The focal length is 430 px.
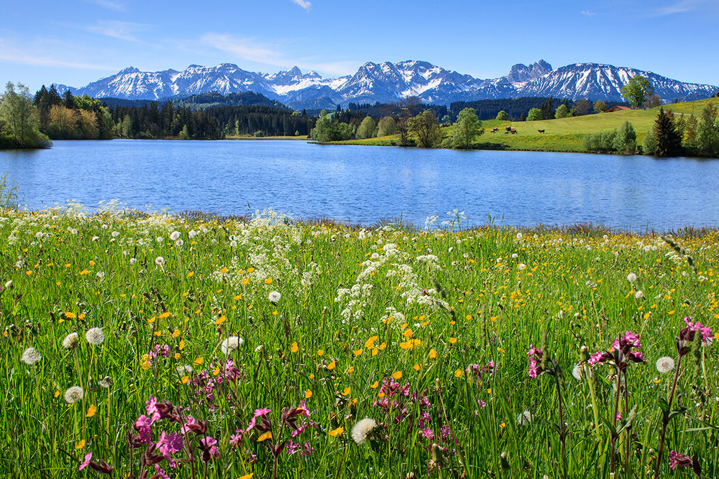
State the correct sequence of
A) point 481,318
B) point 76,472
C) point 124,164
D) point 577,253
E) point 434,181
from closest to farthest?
point 76,472 → point 481,318 → point 577,253 → point 434,181 → point 124,164

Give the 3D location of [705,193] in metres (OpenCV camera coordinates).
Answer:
(29.75, -3.95, 37.22)

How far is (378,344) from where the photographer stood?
3.03 m

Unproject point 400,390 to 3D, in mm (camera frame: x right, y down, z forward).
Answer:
(188, 704, 2014)

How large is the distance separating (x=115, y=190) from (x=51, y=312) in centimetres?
3118

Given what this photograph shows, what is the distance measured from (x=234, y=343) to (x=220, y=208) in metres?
23.2

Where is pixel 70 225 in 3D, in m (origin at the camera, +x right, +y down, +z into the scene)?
(-6.09, -0.29, 9.13)

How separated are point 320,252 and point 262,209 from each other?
55.3 ft

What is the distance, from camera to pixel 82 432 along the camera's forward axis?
2.10 meters

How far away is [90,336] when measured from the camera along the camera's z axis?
5.98ft

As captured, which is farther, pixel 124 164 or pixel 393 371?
pixel 124 164

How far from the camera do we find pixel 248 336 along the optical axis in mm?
3127

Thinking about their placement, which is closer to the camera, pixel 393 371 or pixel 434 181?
pixel 393 371

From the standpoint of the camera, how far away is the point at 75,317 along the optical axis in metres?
3.20

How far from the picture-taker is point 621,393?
2.86 m

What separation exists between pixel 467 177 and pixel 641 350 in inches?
1757

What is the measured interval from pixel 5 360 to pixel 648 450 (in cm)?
363

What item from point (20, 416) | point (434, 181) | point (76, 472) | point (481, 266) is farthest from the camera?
point (434, 181)

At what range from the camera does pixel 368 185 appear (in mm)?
37875

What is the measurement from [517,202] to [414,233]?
2050cm

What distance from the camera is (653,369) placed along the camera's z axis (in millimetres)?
3061

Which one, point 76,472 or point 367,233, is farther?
point 367,233

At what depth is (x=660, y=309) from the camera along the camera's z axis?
465 centimetres
